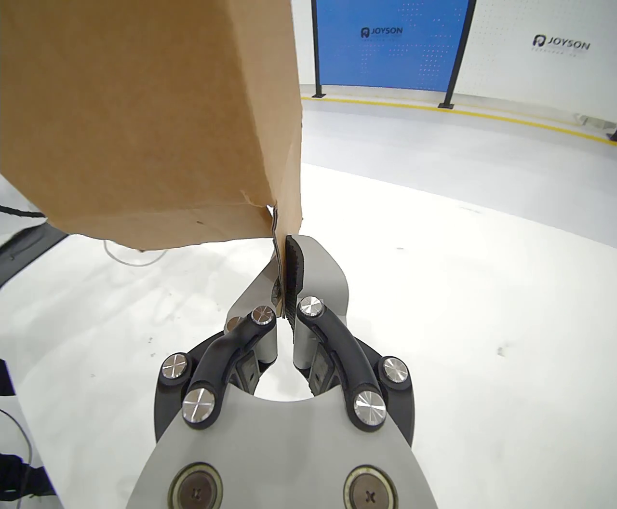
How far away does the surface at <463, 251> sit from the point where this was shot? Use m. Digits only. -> 0.31
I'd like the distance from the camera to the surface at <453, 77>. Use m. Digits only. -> 1.99
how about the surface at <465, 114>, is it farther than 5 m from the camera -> no
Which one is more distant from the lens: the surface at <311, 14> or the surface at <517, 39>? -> surface at <311, 14>
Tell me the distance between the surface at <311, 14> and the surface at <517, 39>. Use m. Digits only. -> 1.88
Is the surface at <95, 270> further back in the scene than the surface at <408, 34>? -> no
